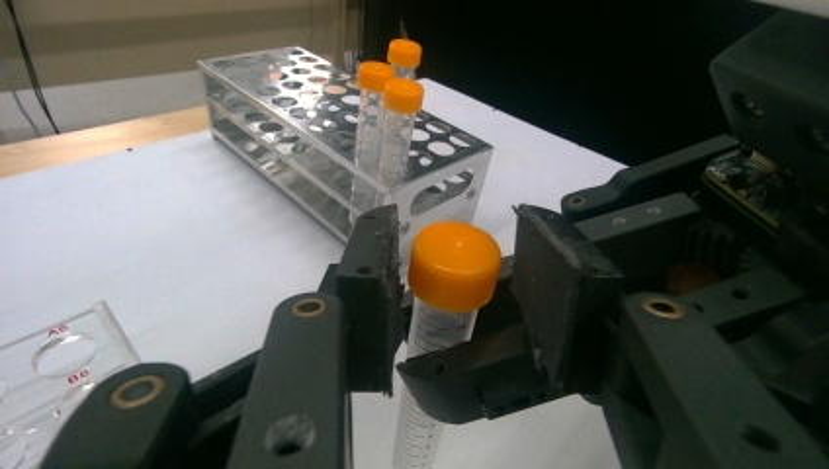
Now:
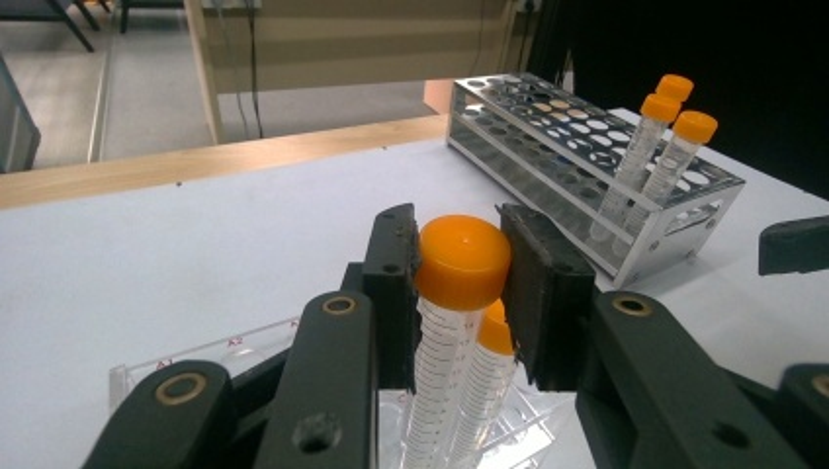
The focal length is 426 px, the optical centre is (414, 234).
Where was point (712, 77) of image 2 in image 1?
[524, 41]
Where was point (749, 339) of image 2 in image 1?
hidden
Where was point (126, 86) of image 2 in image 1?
out of view
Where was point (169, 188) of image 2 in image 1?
out of view
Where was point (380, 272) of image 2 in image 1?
on the gripper
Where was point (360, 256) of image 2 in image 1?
[54, 299]
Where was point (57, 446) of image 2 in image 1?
out of view
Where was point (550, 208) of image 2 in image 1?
[311, 199]
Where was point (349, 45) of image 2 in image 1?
[156, 27]
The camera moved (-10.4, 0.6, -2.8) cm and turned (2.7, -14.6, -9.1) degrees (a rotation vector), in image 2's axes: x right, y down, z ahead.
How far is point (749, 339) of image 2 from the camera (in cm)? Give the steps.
In image 1: hidden, so can't triangulate
Estimated depth ~ 28.5 cm
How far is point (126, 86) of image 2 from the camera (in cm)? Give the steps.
In image 1: out of view, so can't triangulate
Estimated depth ~ 231.8 cm
